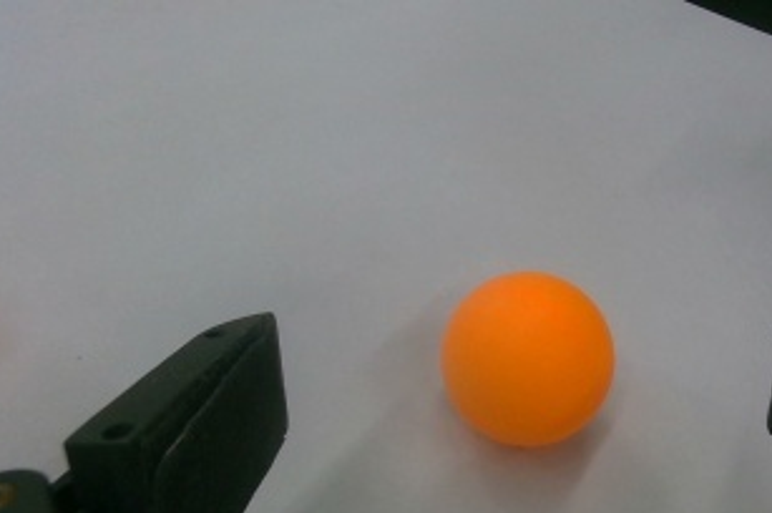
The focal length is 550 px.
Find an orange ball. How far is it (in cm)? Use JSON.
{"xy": [526, 350], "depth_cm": 11.0}
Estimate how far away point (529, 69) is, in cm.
27.8
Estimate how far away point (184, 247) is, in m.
0.161
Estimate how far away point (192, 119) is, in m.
0.204
